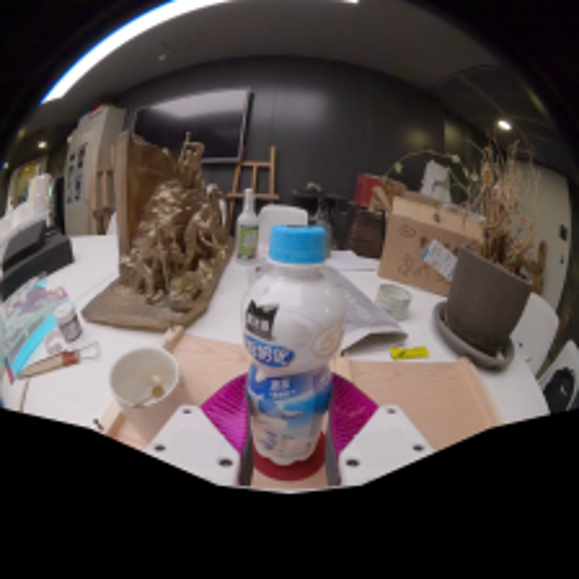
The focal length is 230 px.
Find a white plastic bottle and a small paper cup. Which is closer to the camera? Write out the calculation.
White plastic bottle: pixel (293, 350), depth ≈ 9.6 cm
Small paper cup: pixel (143, 383), depth ≈ 21.7 cm
Depths: 9.6 < 21.7
Closer to the camera: white plastic bottle
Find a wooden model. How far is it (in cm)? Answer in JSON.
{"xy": [177, 246], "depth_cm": 40.2}
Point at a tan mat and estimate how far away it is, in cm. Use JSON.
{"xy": [440, 394], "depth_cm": 27.2}
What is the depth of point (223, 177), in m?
2.09
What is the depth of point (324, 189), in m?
2.15
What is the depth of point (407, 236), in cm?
62.5
